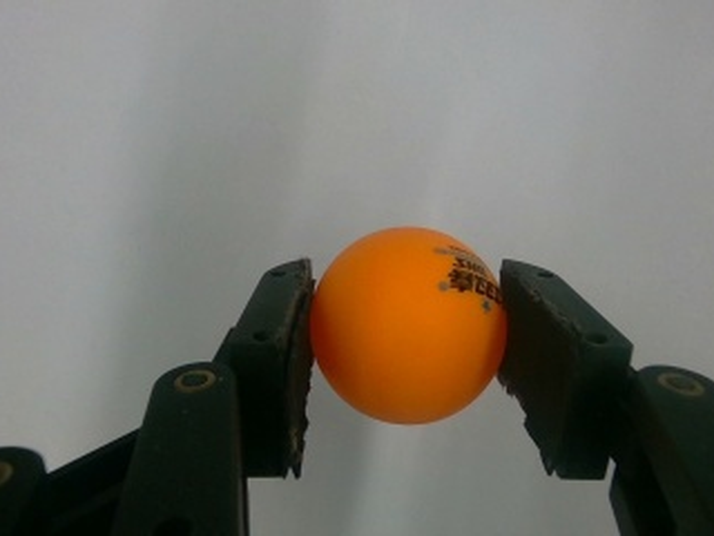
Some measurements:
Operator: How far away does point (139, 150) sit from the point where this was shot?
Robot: 0.205 m
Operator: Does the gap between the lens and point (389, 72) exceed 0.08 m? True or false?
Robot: true
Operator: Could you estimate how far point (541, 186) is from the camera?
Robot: 0.179 m
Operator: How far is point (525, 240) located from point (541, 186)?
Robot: 0.021 m
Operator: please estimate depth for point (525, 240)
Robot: 0.179 m
